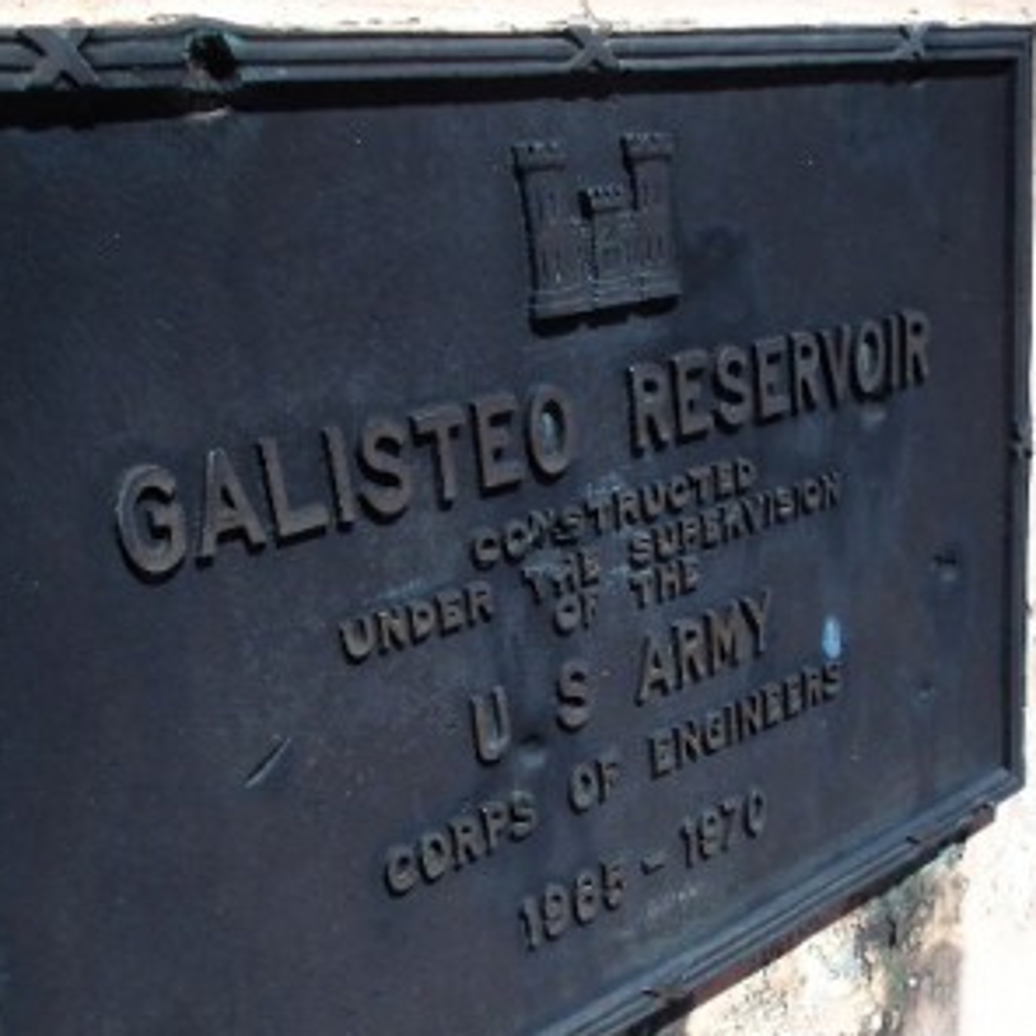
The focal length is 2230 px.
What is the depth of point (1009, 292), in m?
1.12
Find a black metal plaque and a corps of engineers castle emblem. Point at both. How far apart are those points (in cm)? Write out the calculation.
Black metal plaque: pixel (376, 554), depth: about 88.6 cm
Corps of engineers castle emblem: pixel (600, 229), depth: about 93.1 cm
Difference across the image: about 16.6 cm
Depth difference = 93.1 - 88.6 = 4.5 cm
Straight-line distance = sqrt(difference across the image^2 + depth difference^2) = sqrt(16.6^2 + 4.5^2) = 17.2 cm
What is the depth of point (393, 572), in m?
0.89
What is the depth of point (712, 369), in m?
0.99
